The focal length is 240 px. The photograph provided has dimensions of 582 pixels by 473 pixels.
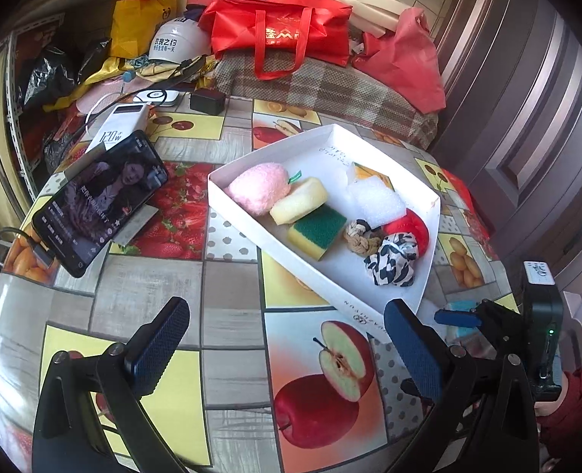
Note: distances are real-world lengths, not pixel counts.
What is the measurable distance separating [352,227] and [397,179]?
0.20 meters

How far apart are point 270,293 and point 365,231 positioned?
13.1 centimetres

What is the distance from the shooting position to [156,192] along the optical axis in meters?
0.24

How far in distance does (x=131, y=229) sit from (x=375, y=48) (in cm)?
81.1

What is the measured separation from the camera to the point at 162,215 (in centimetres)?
22.2

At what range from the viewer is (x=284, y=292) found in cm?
21.3

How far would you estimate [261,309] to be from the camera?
0.645ft

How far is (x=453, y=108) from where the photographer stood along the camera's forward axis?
0.58 meters

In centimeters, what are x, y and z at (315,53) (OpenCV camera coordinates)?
(6.8, -49.0, 48.7)

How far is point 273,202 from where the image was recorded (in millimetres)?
225

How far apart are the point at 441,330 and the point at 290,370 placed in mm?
184

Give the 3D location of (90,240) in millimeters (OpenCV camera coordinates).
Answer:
(-179, 3, 154)

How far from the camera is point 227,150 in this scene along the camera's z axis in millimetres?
324

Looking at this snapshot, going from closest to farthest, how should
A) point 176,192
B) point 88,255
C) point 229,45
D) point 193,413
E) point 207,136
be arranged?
point 193,413
point 88,255
point 176,192
point 207,136
point 229,45

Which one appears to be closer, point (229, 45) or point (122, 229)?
point (122, 229)

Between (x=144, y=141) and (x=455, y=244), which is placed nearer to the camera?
(x=144, y=141)

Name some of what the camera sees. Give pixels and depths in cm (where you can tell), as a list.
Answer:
- green-topped sponge [316,232]: 23.2 cm
- rope knot [360,240]
- yellow sponge [299,201]: 21.6 cm
- white foam block [377,200]: 26.8 cm
- pink plush [257,188]: 22.0 cm
- phone [99,205]: 16.2 cm

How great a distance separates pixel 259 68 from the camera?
478mm
